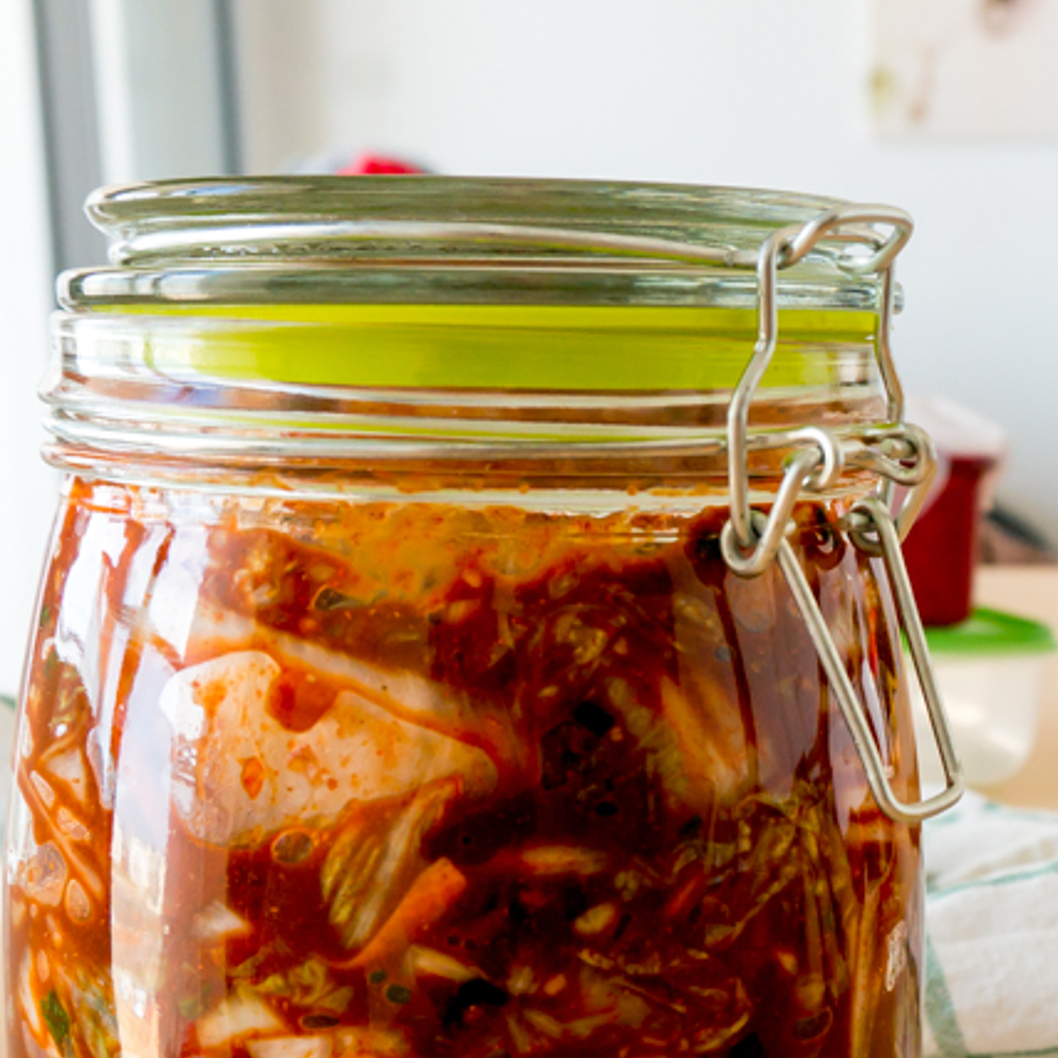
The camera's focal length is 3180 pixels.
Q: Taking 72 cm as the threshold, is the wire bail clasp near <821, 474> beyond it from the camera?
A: no
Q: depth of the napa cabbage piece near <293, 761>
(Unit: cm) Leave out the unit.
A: 41.4
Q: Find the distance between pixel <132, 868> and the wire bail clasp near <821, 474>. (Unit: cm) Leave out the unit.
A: 10.6
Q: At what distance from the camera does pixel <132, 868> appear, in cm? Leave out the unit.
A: 42.5
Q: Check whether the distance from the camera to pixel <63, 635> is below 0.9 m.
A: yes
